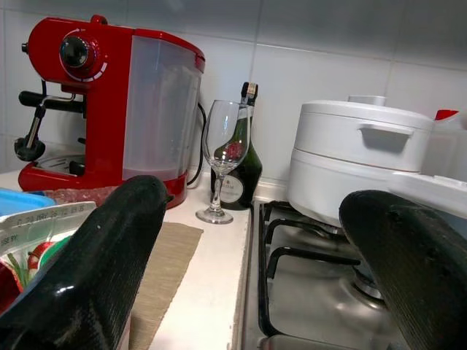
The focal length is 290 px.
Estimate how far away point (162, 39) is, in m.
0.42
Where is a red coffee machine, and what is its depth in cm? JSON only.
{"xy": [109, 109], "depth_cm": 43.8}
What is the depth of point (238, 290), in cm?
30.4
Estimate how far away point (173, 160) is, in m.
0.49
